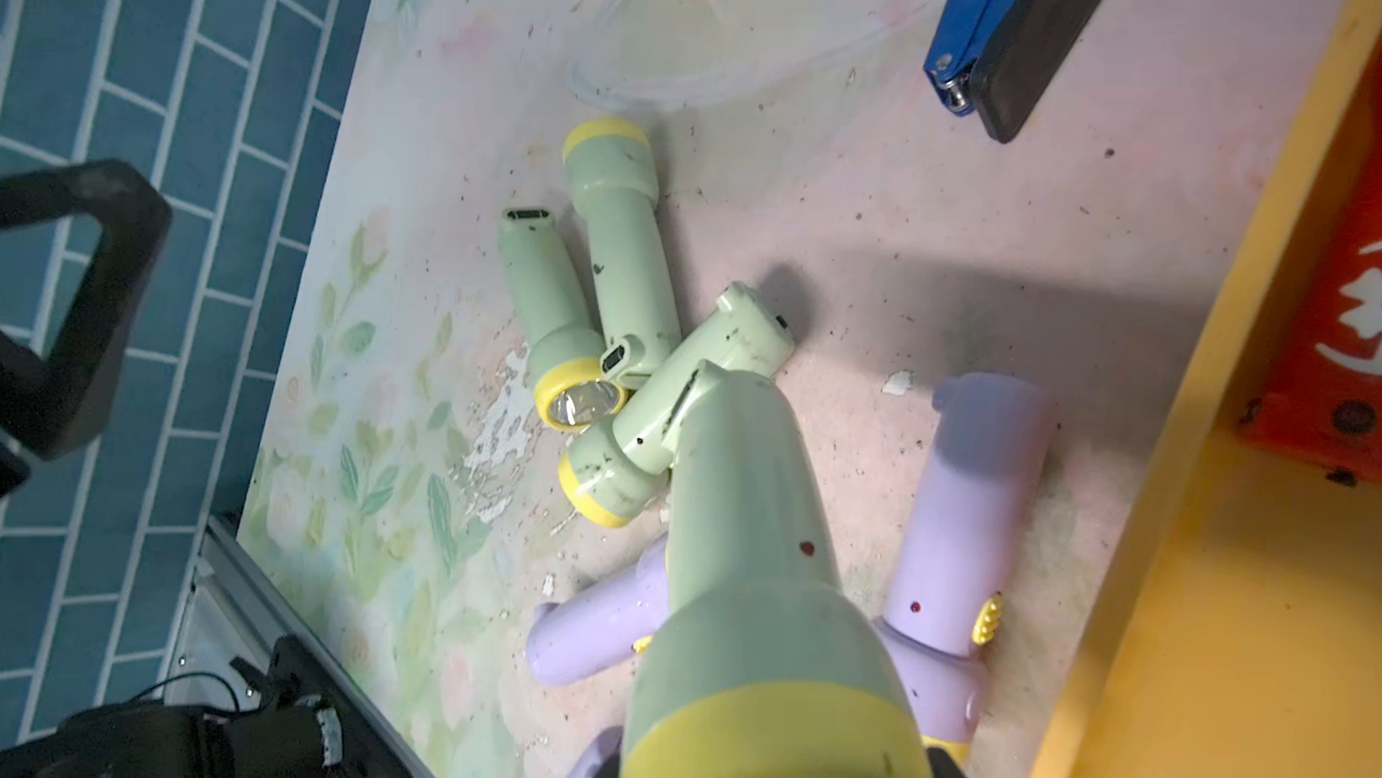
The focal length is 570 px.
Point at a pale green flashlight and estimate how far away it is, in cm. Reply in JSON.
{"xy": [612, 181], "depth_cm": 28.0}
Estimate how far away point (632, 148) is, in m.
0.284
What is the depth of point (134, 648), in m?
0.567
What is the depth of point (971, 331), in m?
0.225
